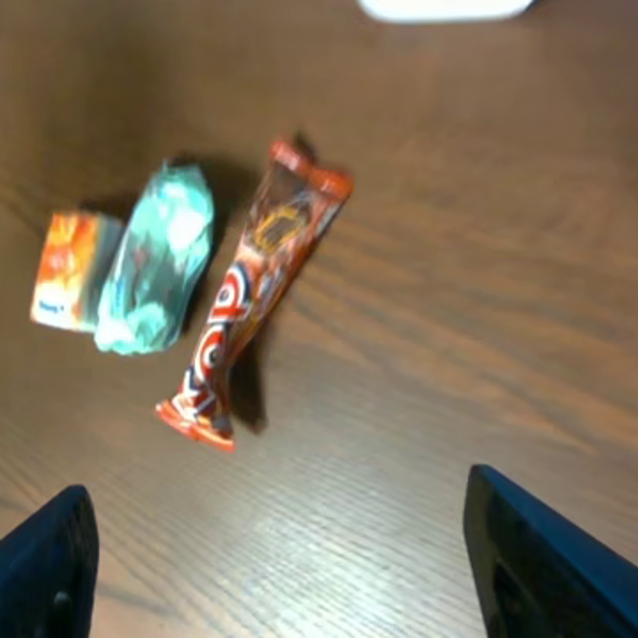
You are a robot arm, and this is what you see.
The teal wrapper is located two hundred fifty-four millimetres from the end effector's fingertips.
